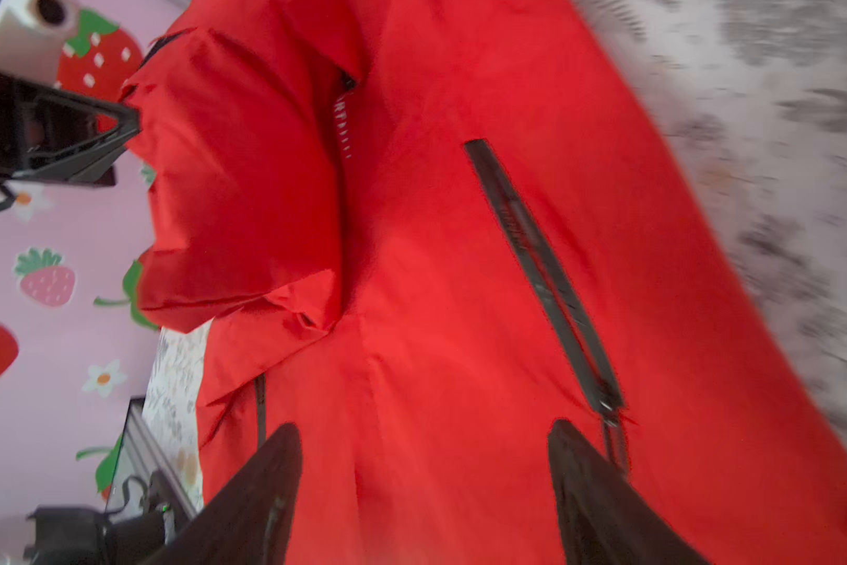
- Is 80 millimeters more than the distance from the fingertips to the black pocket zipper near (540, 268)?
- No
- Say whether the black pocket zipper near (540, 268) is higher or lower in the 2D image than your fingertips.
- Higher
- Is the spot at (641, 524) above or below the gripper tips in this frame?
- Below
